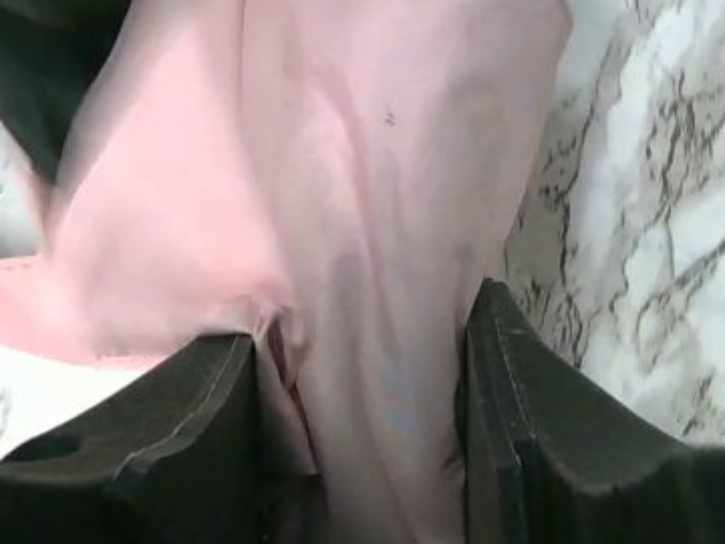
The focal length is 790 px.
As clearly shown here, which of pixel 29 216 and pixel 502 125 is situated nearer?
pixel 502 125

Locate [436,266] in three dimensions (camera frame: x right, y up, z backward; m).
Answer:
(0.011, 0.001, -0.113)

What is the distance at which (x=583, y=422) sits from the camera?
8.2 cm

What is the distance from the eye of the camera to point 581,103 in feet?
0.542

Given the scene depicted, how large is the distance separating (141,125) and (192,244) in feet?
0.063

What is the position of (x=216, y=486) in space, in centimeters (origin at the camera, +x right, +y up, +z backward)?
(-1.5, -2.2, -8.4)

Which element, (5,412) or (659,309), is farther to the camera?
(5,412)

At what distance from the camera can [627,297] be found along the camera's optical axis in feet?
0.535

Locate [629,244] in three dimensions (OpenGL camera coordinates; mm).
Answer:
(56, 6, -163)

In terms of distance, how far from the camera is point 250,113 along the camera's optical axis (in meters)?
0.111

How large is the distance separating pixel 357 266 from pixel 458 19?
0.038m

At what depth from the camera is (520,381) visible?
95mm

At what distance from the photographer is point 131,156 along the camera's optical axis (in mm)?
118

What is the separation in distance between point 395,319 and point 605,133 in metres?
0.079

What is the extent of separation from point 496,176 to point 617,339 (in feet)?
0.203

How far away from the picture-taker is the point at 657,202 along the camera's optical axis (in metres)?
0.161

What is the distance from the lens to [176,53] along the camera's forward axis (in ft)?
0.372

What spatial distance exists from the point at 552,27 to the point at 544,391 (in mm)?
61

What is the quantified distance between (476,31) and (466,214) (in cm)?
2.7

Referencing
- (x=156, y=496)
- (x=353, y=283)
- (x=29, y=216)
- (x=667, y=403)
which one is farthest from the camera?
(x=29, y=216)

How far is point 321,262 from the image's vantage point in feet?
0.361

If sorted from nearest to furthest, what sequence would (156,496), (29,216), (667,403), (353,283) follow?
(156,496) → (353,283) → (667,403) → (29,216)

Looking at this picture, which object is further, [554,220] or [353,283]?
[554,220]
